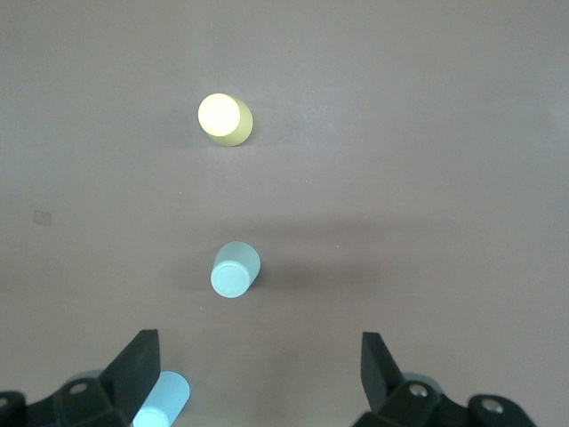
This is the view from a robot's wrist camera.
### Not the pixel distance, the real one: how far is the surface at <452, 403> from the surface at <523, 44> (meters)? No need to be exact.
About 0.60 m

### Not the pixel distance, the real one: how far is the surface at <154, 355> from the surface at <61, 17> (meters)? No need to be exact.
About 0.60 m

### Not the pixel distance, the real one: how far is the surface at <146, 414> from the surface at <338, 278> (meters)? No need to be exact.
About 0.36 m

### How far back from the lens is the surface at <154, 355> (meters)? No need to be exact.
About 0.14 m

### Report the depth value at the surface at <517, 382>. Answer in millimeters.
About 602 mm

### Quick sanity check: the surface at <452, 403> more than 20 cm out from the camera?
No

